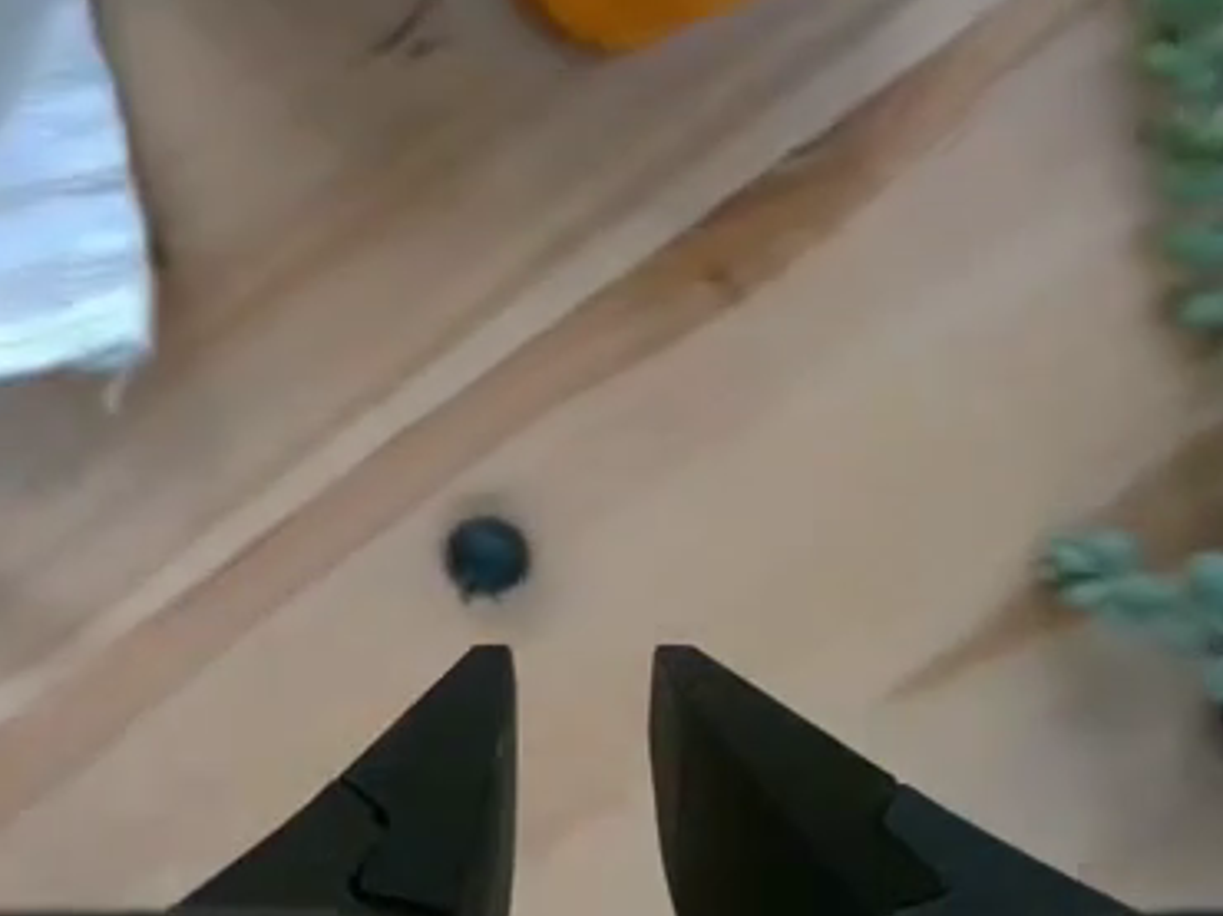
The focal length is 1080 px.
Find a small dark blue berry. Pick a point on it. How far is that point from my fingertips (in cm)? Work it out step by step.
Where the fingertips would meet: at (601, 703), depth ≈ 11.0 cm
Small dark blue berry: at (484, 543), depth ≈ 18.4 cm
Ahead = object depth - fingertip depth = 18.4 - 11.0 = 7.4 cm
Right of the fingertips ≈ -1.3 cm
Down from the fingertips ≈ -1.4 cm
Total distance = √(ahead² + right² + down²) = √(7.4² + (-1.3)² + (-1.4)²) = 7.6 cm
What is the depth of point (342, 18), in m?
0.157
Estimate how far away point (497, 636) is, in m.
0.200
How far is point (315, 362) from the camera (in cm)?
17.5
